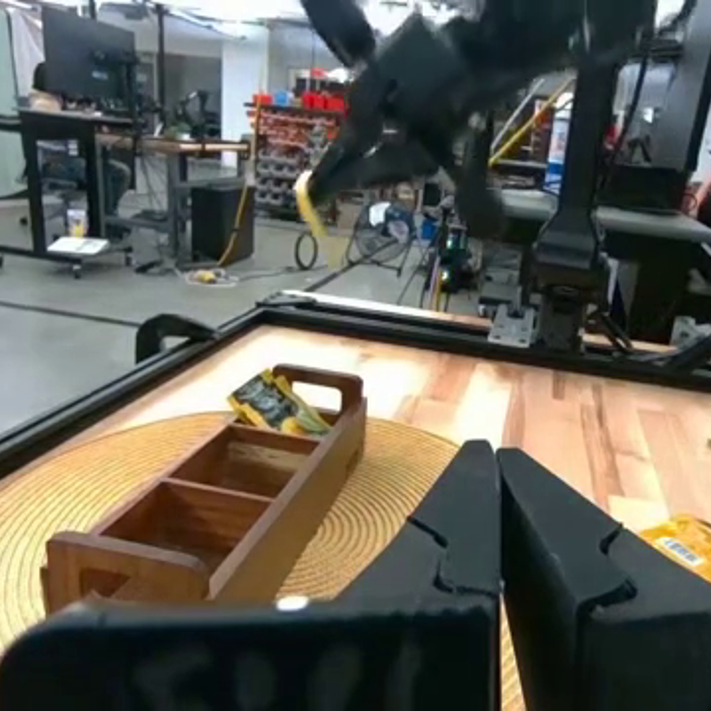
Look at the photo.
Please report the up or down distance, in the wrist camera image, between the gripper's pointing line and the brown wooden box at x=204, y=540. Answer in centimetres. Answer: 16.5 cm down
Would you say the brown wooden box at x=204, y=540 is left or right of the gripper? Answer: left
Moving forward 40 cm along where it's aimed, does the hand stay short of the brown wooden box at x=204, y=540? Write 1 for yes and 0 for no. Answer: 0
